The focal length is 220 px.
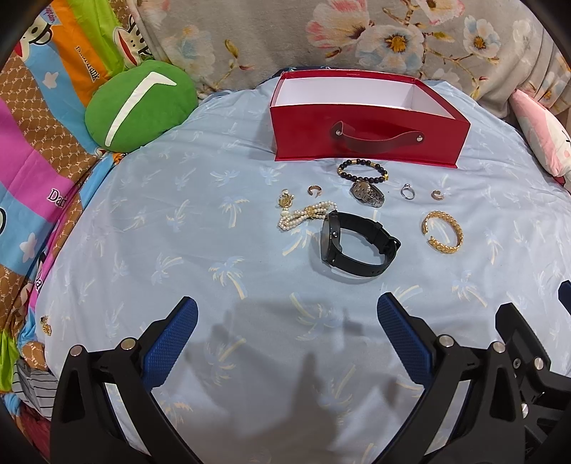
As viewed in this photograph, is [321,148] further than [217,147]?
No

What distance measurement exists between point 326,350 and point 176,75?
2.542ft

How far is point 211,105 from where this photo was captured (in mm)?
541

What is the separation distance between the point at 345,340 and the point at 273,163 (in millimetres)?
271

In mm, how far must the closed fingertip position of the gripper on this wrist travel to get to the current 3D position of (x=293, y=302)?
76

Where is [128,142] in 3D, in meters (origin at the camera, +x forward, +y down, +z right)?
(0.458, -0.249, -0.437)

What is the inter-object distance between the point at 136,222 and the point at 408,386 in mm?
412

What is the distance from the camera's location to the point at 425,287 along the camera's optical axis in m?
0.186

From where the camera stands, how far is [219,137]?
1.363 feet

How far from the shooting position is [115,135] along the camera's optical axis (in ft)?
1.383

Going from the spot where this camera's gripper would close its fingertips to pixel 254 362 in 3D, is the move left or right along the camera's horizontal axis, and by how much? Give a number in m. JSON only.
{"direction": "left", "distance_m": 0.027}

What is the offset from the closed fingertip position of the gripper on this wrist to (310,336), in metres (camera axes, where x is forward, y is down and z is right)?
(0.047, 0.057, 0.022)

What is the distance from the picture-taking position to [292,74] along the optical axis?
16.21 inches

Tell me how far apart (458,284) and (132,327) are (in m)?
0.370

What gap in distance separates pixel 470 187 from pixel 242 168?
0.381 metres

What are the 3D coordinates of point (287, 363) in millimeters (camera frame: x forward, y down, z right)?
(165, 113, 1)

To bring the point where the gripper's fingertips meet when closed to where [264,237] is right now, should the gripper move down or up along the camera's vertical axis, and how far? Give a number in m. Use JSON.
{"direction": "up", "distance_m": 0.028}

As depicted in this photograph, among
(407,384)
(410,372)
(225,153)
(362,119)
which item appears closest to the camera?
(410,372)

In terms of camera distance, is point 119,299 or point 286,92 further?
point 286,92

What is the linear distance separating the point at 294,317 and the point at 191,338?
0.106 metres

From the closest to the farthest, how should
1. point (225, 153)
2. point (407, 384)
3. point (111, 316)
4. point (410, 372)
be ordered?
1. point (410, 372)
2. point (407, 384)
3. point (111, 316)
4. point (225, 153)

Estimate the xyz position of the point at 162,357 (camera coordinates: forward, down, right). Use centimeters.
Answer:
(6.8, 5.1, -5.0)

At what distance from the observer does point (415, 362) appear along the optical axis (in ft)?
0.209

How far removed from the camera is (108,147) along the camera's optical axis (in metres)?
0.434

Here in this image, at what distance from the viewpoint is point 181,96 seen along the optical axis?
1.715 ft

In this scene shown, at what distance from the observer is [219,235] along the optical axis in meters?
0.259
